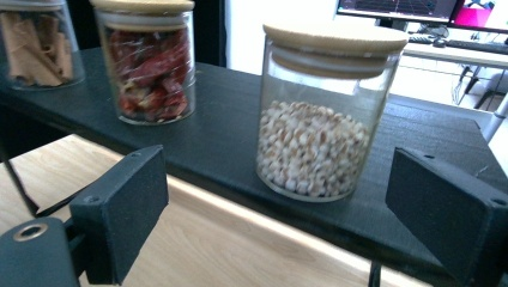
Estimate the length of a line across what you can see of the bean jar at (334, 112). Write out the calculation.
Actual size ≈ 6.0 cm
Endpoints: (260, 108), (381, 115)
Apparent size = √((381 - 260)² + (115 - 108)²) = 121 px
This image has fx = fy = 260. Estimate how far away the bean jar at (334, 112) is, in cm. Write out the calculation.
Distance = focal length × actual size / apparent size = 260 × 6.0 / 121 = 12.9 cm
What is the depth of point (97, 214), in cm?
6.0
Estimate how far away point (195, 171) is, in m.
0.156
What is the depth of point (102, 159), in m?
0.510
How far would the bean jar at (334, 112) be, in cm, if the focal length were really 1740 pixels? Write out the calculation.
Distance = focal length × actual size / apparent size = 1740 × 6.0 / 121 = 86.3 cm
